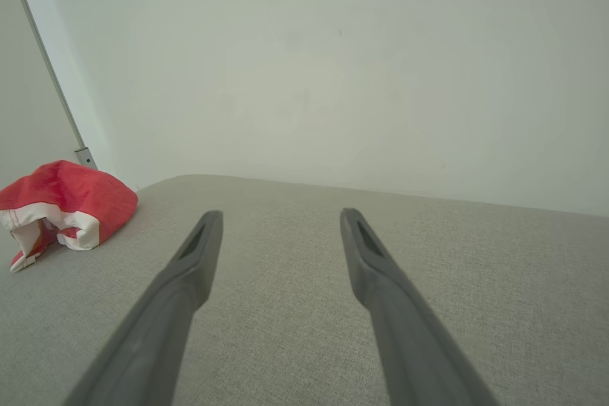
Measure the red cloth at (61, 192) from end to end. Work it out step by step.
Physical span ≈ 13.7 cm
Edge pixels: (52, 162), (78, 249)
Span in pixels = √((78 - 52)² + (249 - 162)²) = 91 px
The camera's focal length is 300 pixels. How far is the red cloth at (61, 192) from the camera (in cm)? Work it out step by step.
Distance = focal length · physical span / span in pixels = 300 · 13.7 / 91 = 45.2 cm
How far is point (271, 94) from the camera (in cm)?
66.3
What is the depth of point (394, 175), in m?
0.594
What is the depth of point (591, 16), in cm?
36.4
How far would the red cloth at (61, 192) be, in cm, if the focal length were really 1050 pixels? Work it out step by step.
Distance = focal length · physical span / span in pixels = 1050 · 13.7 / 91 = 158.1 cm
